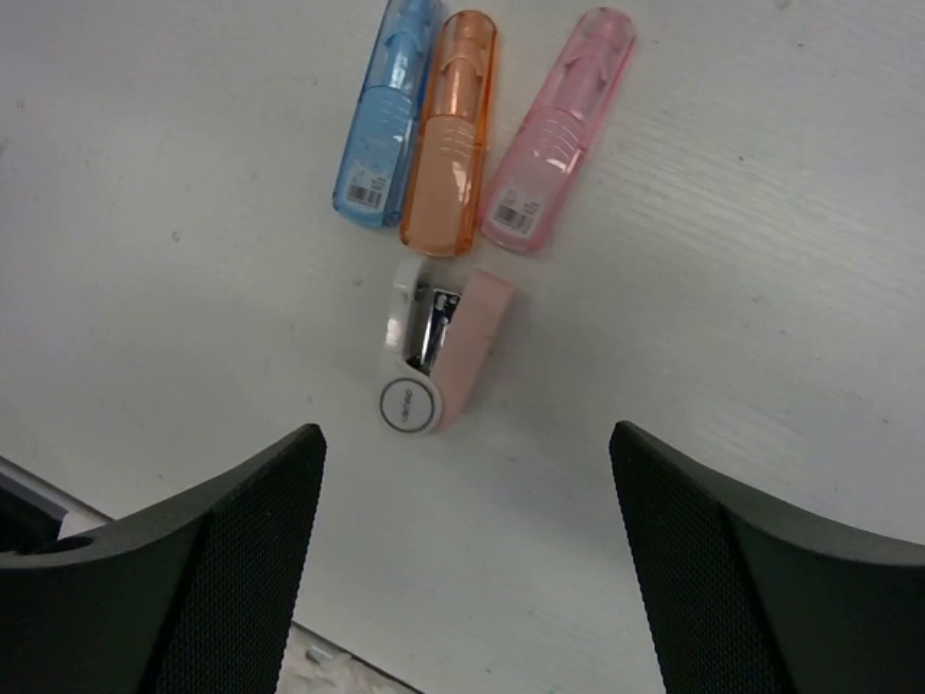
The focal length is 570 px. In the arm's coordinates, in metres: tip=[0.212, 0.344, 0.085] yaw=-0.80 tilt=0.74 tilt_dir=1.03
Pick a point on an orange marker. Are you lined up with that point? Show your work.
Orange marker: at (438, 224)
Going straight down, the gripper lands at: (515, 370)
Gap right in the image ≈ -0.026 m
Gap up in the image ≈ 0.055 m
Image right, in the arm's axes = (cos(yaw), sin(yaw)) = (cos(-0.80), sin(-0.80)) = (0.697, -0.717)
Image up, in the arm's axes = (-sin(yaw), cos(yaw)) = (0.717, 0.697)
Move = gap right · image right + gap up · image up = -0.026 · (0.697, -0.717) + 0.055 · (0.717, 0.697) = (0.021, 0.057) m
New position = tip + move = (0.212, 0.344) + (0.021, 0.057) = (0.233, 0.401) m
Distance to move = √(0.021² + 0.057²) = 0.061 m
Lined up (within 0.02 m)? 0.061 ≥ 0.02, so no
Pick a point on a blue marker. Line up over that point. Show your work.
Blue marker: at (370, 187)
Going straight down, the gripper lands at: (515, 370)
Gap right in the image ≈ -0.052 m
Gap up in the image ≈ 0.069 m
Image right, in the arm's axes = (cos(yaw), sin(yaw)) = (cos(-0.80), sin(-0.80)) = (0.697, -0.717)
Image up, in the arm's axes = (-sin(yaw), cos(yaw)) = (0.717, 0.697)
Move = gap right · image right + gap up · image up = -0.052 · (0.697, -0.717) + 0.069 · (0.717, 0.697) = (0.013, 0.085) m
New position = tip + move = (0.212, 0.344) + (0.013, 0.085) = (0.225, 0.429) m
Distance to move = √(0.013² + 0.085²) = 0.086 m
Lined up to begin with (within 0.02 m)? 0.086 ≥ 0.02, so no
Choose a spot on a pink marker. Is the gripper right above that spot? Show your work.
Pink marker: at (531, 184)
Going straight down, the gripper lands at: (515, 370)
Gap right in the image ≈ 0.007 m
Gap up in the image ≈ 0.069 m
Image right, in the arm's axes = (cos(yaw), sin(yaw)) = (cos(-0.80), sin(-0.80)) = (0.697, -0.717)
Image up, in the arm's axes = (-sin(yaw), cos(yaw)) = (0.717, 0.697)
Move = gap right · image right + gap up · image up = 0.007 · (0.697, -0.717) + 0.069 · (0.717, 0.697) = (0.054, 0.043) m
New position = tip + move = (0.212, 0.344) + (0.054, 0.043) = (0.266, 0.387) m
Distance to move = √(0.054² + 0.043²) = 0.069 m
Lined up (within 0.02 m)? 0.069 ≥ 0.02, so no
